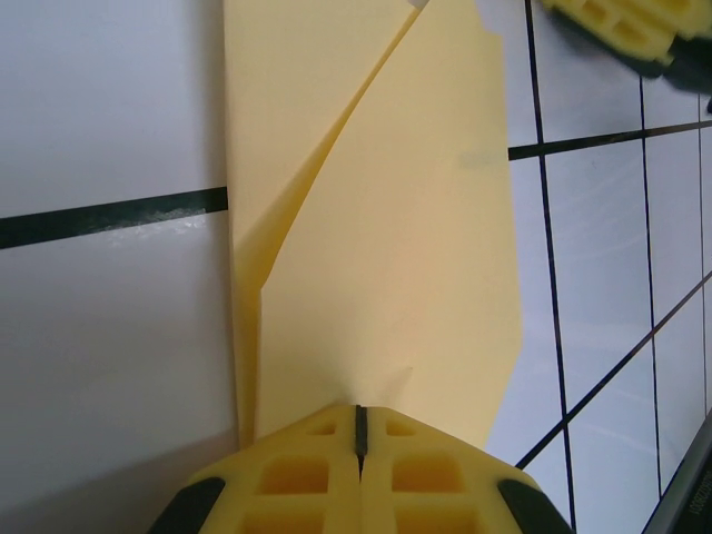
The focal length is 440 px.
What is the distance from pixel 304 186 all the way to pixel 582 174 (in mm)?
127

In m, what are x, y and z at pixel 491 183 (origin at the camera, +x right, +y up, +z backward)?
(0.040, 0.025, -0.128)

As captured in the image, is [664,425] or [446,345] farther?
[664,425]

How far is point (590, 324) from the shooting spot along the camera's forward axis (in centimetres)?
17.6

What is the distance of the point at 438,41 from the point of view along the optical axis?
0.111 m

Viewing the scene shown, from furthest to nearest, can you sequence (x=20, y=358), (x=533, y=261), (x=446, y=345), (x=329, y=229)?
(x=533, y=261) → (x=446, y=345) → (x=329, y=229) → (x=20, y=358)

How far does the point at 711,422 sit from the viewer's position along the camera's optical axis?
312 mm

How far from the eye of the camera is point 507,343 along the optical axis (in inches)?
5.40

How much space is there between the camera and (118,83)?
0.216 ft

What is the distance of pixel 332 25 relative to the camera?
0.295 ft

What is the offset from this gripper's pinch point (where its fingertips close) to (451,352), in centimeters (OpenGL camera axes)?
(2.5, 1.2, -2.5)

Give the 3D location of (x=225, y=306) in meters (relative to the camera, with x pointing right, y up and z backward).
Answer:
(-0.023, -0.007, -0.078)

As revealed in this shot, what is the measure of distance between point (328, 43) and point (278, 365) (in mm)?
65

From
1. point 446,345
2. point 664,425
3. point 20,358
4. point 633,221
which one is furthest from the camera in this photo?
point 664,425

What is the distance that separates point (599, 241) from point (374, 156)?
0.126 m

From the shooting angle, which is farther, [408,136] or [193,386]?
[408,136]

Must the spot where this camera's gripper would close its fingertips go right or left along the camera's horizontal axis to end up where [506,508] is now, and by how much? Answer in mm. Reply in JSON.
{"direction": "right", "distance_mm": 18}

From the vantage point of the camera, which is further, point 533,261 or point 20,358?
point 533,261

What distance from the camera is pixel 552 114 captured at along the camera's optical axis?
0.492ft

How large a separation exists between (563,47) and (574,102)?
2.0 cm

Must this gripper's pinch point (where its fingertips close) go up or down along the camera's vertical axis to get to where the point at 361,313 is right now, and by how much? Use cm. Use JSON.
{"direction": "up", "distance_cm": 2.5}

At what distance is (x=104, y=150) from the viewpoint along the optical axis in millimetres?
65

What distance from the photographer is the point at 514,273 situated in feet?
0.453

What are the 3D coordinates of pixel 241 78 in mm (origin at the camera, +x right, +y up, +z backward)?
(-20, 34, -78)

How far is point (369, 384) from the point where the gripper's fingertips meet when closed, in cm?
1.1

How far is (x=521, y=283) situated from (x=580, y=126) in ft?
0.230
